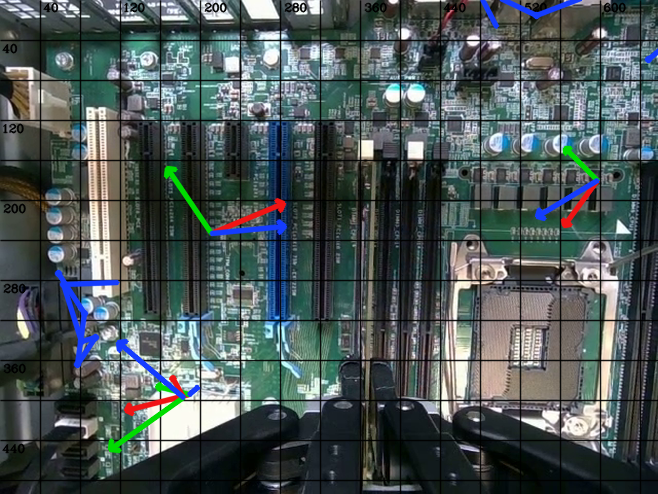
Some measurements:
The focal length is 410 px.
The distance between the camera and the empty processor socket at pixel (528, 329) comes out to 18.6 cm.
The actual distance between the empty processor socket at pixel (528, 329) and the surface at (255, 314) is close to 12.9 cm.
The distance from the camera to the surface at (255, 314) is 19.7 cm.
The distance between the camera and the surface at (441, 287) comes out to 18.7 cm.
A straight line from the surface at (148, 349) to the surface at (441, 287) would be 14.7 cm long.
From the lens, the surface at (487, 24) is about 17.6 cm away.
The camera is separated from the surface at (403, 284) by 18.7 cm.
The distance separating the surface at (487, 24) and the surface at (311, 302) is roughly 14.8 cm.
